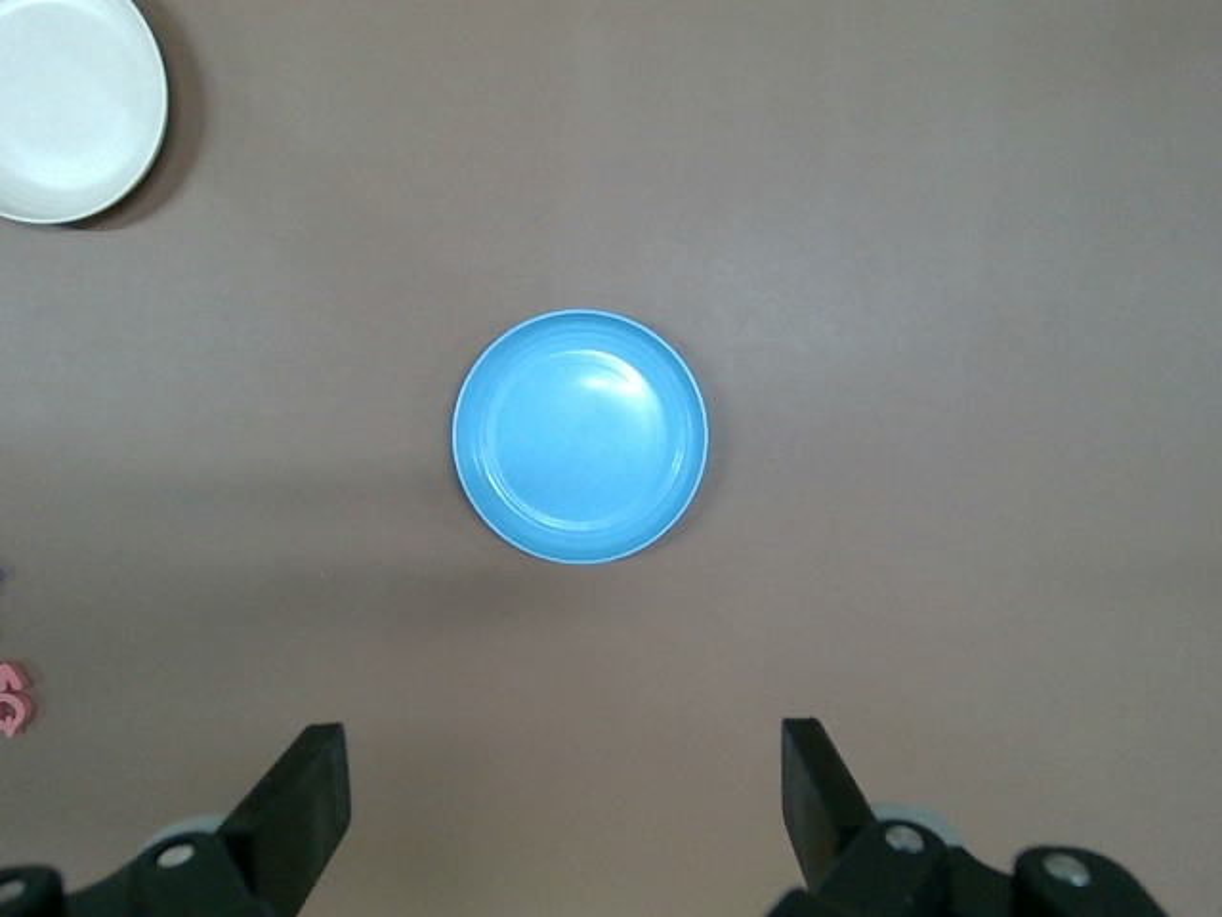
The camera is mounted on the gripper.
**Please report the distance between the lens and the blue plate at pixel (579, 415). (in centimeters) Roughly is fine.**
59

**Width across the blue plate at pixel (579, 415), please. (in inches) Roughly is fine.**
8

